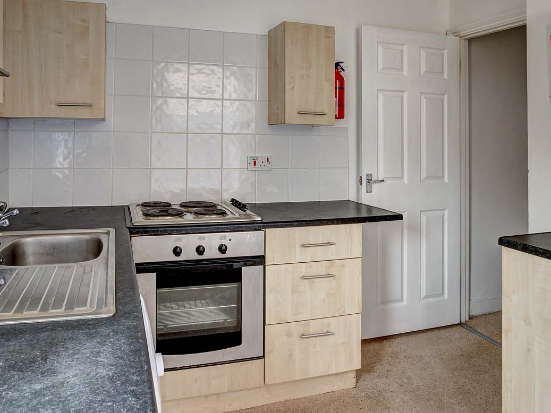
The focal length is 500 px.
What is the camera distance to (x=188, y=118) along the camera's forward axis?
2886 millimetres

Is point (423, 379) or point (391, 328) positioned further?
point (391, 328)

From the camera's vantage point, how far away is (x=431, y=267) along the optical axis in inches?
136

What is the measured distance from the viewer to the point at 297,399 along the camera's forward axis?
261cm

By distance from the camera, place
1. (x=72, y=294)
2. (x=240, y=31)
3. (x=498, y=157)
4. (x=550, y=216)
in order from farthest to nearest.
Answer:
(x=498, y=157) → (x=240, y=31) → (x=550, y=216) → (x=72, y=294)

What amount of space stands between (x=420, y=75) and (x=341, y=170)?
0.87 metres

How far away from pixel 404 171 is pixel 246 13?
1448 millimetres

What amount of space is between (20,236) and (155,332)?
73 cm

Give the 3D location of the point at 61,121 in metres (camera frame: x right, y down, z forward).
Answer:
(-1.14, -0.46, 2.69)

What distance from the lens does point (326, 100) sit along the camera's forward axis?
9.28 ft

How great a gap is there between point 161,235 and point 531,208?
1.93m

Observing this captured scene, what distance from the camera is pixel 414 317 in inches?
135

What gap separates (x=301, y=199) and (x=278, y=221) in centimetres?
76

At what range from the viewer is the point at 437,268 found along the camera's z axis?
3478 mm

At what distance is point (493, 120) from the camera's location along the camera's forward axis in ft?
12.4

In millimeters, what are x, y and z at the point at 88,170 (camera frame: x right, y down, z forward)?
(-1023, -199, 2754)

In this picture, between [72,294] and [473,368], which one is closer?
[72,294]

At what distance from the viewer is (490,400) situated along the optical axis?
2540 millimetres

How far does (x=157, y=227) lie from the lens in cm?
222

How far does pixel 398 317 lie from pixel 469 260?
2.64ft

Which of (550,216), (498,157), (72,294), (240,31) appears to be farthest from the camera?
(498,157)

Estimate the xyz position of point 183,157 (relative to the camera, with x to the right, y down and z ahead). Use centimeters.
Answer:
(-53, -28, 289)

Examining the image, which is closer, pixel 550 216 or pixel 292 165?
pixel 550 216
